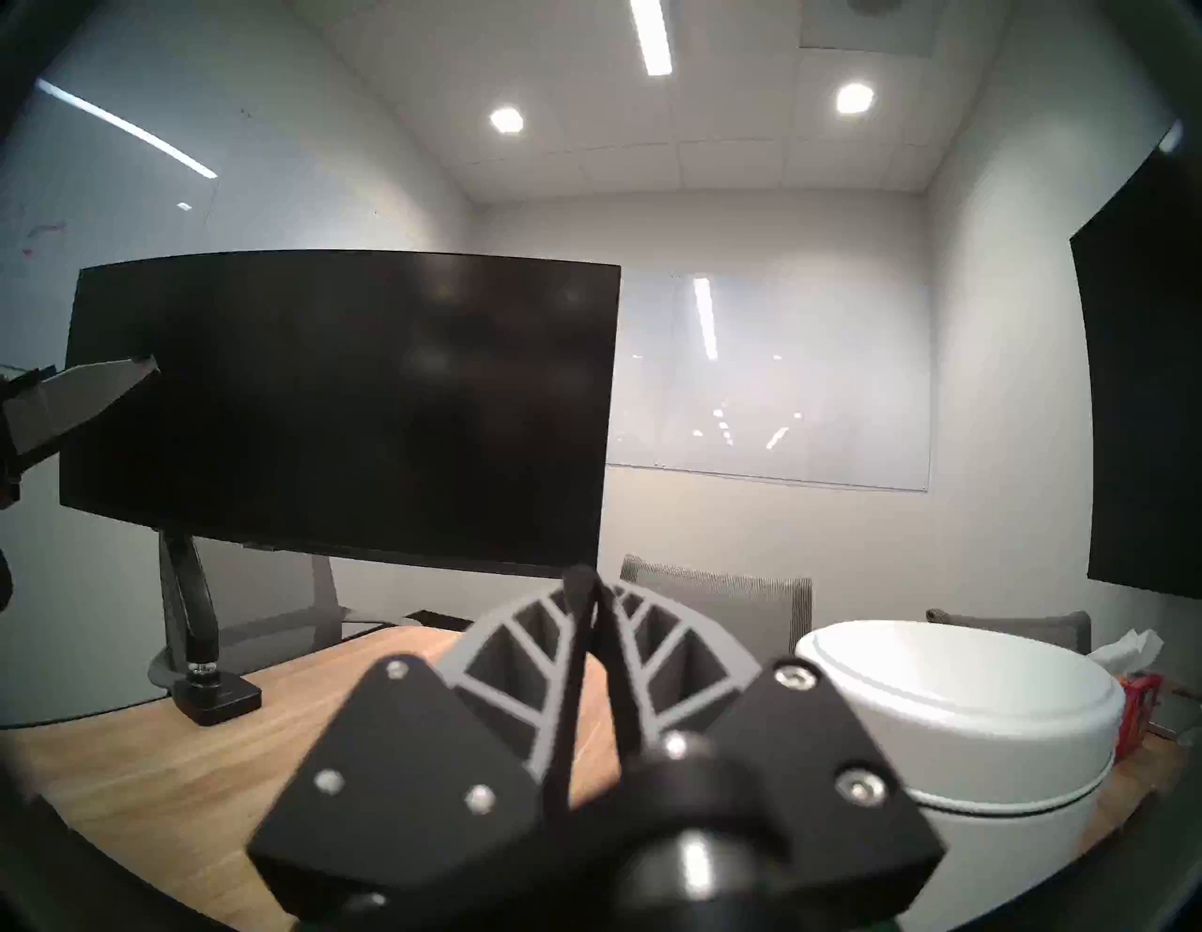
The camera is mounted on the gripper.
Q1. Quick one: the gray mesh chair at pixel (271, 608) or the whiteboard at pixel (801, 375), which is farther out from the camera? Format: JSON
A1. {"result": "whiteboard"}

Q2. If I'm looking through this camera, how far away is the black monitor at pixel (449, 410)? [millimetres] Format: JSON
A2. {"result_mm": 499}

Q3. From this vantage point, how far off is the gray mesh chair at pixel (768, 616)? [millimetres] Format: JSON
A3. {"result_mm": 998}

